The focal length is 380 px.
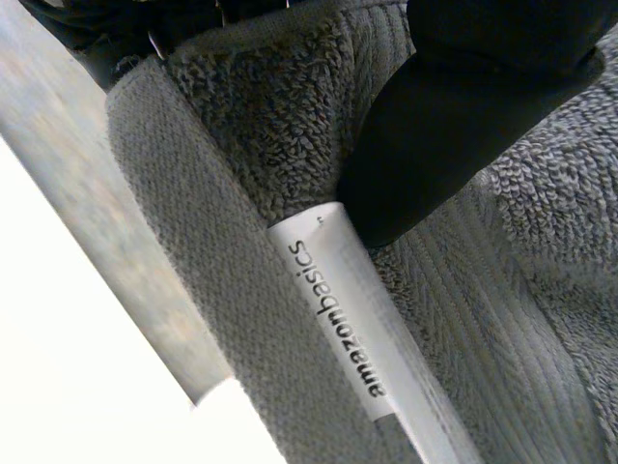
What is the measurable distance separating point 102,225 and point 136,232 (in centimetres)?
5.7

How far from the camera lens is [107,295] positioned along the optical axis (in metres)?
0.632

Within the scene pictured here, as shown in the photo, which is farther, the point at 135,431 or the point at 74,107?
the point at 74,107

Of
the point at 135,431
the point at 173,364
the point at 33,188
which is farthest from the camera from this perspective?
the point at 173,364

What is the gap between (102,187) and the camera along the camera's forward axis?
2.090 ft

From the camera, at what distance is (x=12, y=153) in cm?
59.9

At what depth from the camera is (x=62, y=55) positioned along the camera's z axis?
1.973 feet

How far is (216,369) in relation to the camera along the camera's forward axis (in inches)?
27.92

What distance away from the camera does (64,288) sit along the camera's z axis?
0.540m

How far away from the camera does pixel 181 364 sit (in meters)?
0.698

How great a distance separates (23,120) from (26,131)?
0.060 ft

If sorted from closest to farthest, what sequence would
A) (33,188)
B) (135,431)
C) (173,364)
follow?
(135,431) < (33,188) < (173,364)

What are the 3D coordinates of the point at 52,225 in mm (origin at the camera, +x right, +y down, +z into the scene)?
(-408, -15, 596)

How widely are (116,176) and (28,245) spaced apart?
17.1 cm

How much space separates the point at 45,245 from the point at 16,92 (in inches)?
10.19

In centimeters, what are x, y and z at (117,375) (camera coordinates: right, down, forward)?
(-27.6, 20.1, 53.9)

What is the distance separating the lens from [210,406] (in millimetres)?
654

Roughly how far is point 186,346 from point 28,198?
35.3 centimetres

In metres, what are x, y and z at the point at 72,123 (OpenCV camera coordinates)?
(-0.389, -0.184, 0.617)

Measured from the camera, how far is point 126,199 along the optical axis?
2.115 ft

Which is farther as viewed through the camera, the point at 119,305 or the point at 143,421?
the point at 119,305

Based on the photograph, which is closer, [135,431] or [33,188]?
[135,431]

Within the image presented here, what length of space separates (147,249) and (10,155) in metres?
0.252
